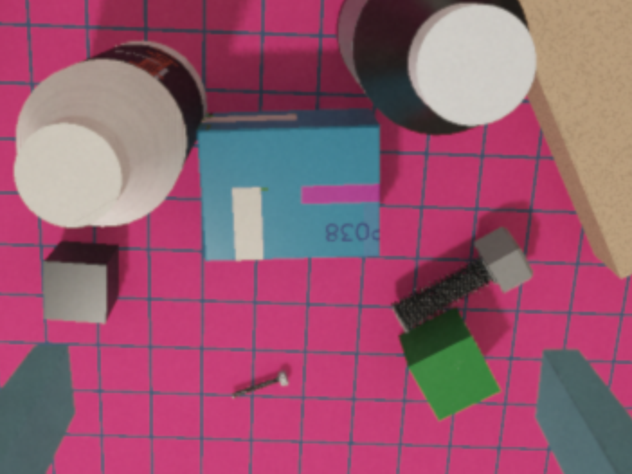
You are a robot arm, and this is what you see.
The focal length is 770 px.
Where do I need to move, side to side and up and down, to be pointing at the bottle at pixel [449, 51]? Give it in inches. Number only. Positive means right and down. (+1.4, -2.2)
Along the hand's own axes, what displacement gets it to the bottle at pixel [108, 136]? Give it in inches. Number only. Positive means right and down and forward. (-2.2, -1.2, +3.2)
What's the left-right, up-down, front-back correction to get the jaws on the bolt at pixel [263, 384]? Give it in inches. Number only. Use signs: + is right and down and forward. (-0.7, +4.6, +7.5)
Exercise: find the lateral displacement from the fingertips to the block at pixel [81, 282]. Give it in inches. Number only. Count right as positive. -3.7
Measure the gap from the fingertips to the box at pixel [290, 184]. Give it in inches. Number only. 6.2
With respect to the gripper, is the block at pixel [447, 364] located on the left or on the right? right
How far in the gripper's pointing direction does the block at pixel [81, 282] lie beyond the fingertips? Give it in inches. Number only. 6.6
